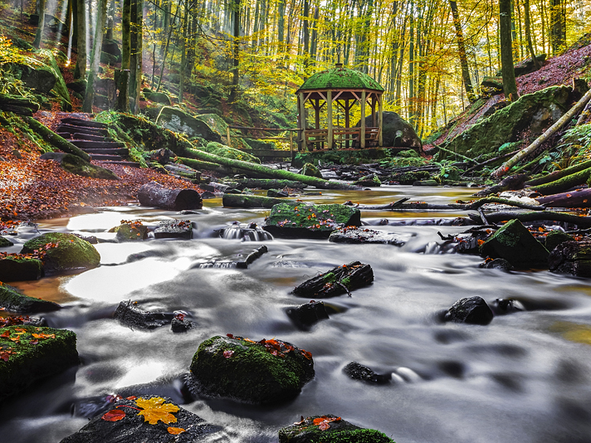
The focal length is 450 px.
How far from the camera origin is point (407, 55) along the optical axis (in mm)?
37749

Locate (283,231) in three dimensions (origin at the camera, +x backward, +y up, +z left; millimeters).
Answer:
(-8189, -169, 222)

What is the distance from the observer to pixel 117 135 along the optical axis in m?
16.1

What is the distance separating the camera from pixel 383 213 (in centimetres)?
1017

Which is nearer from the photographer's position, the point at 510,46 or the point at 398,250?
the point at 398,250

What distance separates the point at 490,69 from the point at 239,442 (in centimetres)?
4514

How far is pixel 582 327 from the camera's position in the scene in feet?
13.8

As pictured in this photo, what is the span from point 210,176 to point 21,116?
6359 millimetres

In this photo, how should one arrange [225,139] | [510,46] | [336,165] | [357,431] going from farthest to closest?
1. [225,139]
2. [336,165]
3. [510,46]
4. [357,431]

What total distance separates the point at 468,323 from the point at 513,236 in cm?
223

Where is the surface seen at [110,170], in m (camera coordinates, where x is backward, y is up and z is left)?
(-13.51, 1.54, 5.58)

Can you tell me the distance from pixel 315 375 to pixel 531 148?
1254 cm

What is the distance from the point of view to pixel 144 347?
12.6 ft

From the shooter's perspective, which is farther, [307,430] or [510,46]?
[510,46]

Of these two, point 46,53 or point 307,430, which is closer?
point 307,430

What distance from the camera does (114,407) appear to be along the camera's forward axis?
2759 mm

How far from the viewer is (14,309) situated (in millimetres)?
4171

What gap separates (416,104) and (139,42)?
23.9 metres

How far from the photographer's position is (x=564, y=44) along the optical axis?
2558cm

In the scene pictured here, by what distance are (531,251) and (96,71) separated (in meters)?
17.7

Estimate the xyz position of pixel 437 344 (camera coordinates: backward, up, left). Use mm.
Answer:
(-4077, -1088, -1256)

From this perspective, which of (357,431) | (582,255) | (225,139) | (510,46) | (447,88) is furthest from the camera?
(447,88)

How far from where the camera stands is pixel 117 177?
42.7 ft
